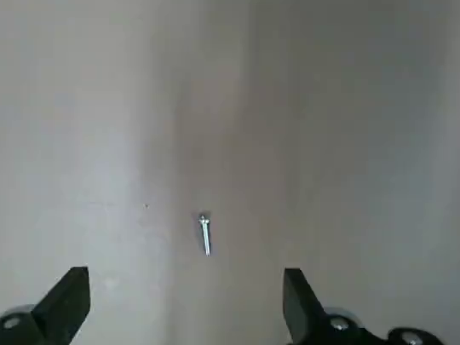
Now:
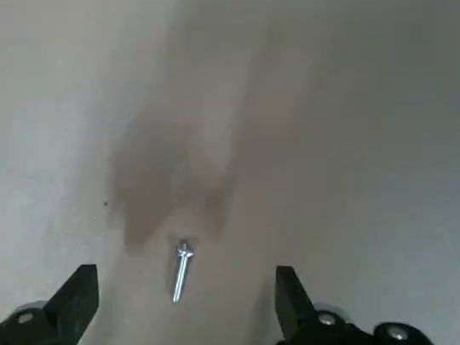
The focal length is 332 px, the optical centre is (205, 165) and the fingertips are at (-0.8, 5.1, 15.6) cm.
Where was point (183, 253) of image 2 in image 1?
[203, 221]
